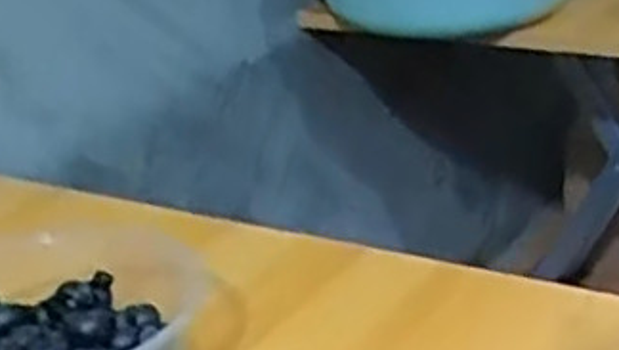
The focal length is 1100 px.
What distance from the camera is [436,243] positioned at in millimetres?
1275

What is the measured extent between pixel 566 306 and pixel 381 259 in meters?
0.103

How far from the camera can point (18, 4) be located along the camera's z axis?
776mm

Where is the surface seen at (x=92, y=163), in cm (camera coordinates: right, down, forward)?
(-16.6, -0.9, 87.9)

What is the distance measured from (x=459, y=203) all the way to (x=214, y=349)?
77.0cm

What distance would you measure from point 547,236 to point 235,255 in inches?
32.11

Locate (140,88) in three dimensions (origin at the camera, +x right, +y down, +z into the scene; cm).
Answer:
(-13.4, -6.9, 90.1)

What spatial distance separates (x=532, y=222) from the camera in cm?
132.8

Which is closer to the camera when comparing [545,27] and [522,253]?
[545,27]

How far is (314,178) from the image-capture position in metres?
1.126

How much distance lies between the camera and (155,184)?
3.089ft

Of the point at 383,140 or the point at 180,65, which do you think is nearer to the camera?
the point at 180,65

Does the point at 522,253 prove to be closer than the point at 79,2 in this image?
No

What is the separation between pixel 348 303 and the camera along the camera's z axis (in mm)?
553

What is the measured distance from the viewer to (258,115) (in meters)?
1.038

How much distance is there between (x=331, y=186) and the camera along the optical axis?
1.150 m

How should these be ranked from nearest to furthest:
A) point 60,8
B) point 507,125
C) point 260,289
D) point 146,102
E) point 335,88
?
1. point 260,289
2. point 60,8
3. point 146,102
4. point 335,88
5. point 507,125

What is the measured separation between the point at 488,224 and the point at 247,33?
18.01 inches

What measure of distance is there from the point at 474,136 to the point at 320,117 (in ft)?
0.997

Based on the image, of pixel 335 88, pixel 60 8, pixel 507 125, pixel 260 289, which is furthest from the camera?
pixel 507 125

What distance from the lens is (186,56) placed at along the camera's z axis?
0.935m

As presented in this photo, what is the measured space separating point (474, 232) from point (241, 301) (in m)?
0.764

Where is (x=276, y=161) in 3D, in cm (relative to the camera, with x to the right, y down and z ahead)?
(-3.2, -1.3, 108.0)
